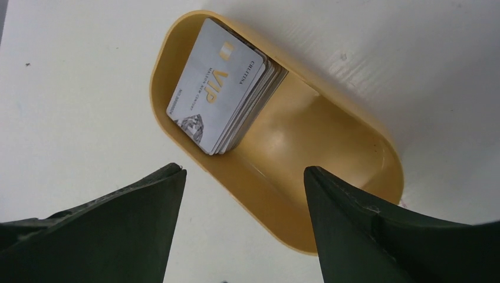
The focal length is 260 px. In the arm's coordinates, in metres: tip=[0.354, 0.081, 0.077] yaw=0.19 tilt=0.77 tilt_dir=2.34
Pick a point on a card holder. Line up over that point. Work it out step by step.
Card holder: pixel (311, 130)
Spot straight below the gripper: (283, 145)
Error right in the image ≈ 0.022 m
Error up in the image ≈ 0.015 m
Image right, in the arm's axes = (cos(yaw), sin(yaw)) = (cos(0.19), sin(0.19)) = (0.982, 0.189)
Image up, in the arm's axes = (-sin(yaw), cos(yaw)) = (-0.189, 0.982)
Move = error right × image right + error up × image up = 0.022 × (0.982, 0.189) + 0.015 × (-0.189, 0.982) = (0.019, 0.019) m
New position = tip + move = (0.354, 0.081) + (0.019, 0.019) = (0.373, 0.100) m
Length of the move = √(0.019² + 0.019²) = 0.027 m
Already lined up (within 0.02 m)? 0.027 ≥ 0.02, so no
